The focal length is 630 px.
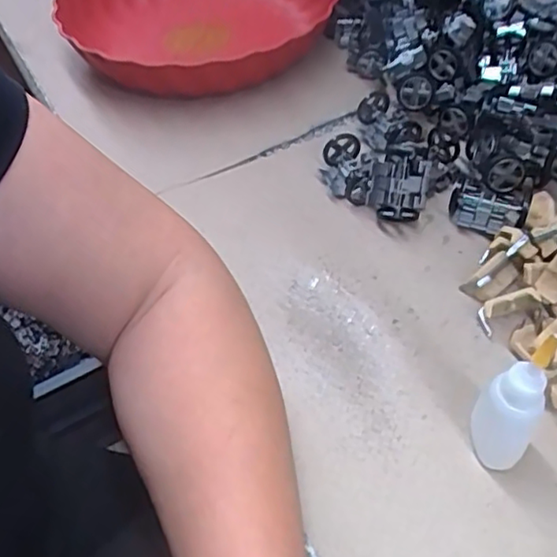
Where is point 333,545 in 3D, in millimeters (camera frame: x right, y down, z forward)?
(25, 123, 298)

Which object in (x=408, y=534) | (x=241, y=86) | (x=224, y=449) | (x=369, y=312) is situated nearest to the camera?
(x=224, y=449)

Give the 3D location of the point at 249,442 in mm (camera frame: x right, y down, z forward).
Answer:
(-13, 71, 276)

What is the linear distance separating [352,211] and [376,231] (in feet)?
0.075

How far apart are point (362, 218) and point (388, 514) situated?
0.200 m

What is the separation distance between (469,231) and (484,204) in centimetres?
2.1

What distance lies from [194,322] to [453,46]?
1.132 feet

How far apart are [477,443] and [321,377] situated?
0.286 ft

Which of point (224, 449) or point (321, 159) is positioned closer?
point (224, 449)

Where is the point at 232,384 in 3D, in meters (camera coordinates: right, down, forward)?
(-0.021, 0.048, 0.287)

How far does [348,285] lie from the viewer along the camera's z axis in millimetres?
391

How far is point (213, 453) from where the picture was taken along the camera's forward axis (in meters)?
0.269

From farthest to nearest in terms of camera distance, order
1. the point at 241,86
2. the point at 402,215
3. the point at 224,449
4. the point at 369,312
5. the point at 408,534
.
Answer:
the point at 241,86 > the point at 402,215 > the point at 369,312 > the point at 408,534 > the point at 224,449

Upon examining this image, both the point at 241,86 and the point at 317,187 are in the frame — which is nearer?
the point at 317,187

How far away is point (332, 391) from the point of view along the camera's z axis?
1.147ft

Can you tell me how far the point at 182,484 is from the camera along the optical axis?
273 millimetres

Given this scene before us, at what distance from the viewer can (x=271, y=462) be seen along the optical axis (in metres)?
0.279

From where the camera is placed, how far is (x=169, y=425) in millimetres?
284

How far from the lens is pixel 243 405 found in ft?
0.935

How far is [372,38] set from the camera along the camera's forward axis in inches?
22.65

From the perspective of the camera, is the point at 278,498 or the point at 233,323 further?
the point at 233,323

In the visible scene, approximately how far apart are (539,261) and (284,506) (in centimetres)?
21.6

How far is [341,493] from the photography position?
0.314m
